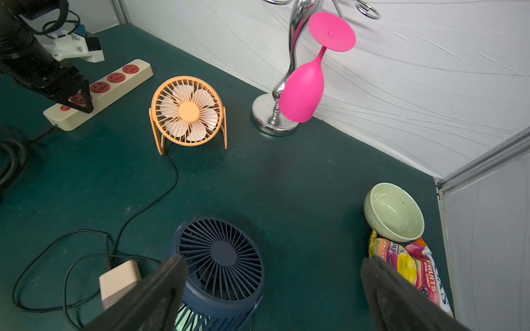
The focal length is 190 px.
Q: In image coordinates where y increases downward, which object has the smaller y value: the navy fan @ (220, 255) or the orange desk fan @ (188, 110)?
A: the orange desk fan
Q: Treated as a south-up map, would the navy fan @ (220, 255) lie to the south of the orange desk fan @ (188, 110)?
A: no
